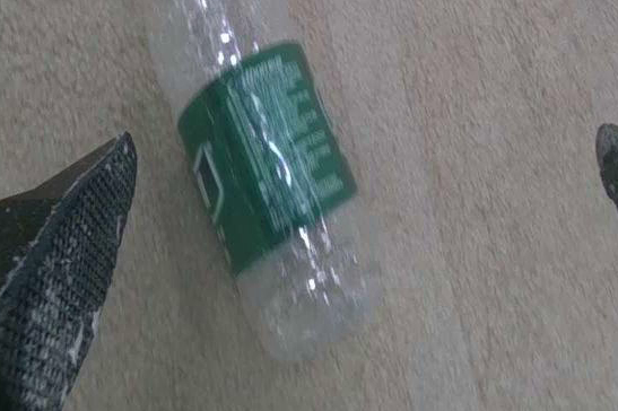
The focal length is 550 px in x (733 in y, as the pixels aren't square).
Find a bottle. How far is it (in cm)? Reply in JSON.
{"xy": [276, 183], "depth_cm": 20.0}
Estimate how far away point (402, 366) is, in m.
0.273
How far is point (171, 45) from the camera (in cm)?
22.1
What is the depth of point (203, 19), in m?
0.221
